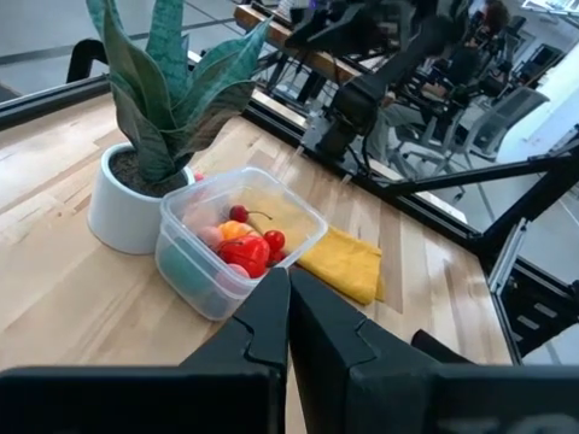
1. So how far away from us is the surface at x=291, y=205 in this picture? Report lengths in centimetres. Roughly is fine.
46
2. So how far away from us is the surface at x=411, y=30 in this picture? Report lengths in centimetres. Roughly is fine.
53
3. So how far away from us is the surface at x=532, y=329 in this picture? Report lengths in centimetres. Roughly is fine.
86
4. So how far away from us is the surface at x=361, y=259 in this picture? Report lengths in centimetres. Roughly is fine.
57
5. So how far away from us is the surface at x=181, y=115 in this picture? Report lengths in centimetres. Roughly is fine.
32
6. So how far away from us is the surface at x=177, y=34 in this picture? Report lengths in centimetres. Roughly is fine.
33
7. Tell me how far it is between the surface at x=532, y=329 and the surface at x=291, y=205. Report lengths in centimetres. Roughly is fine.
69
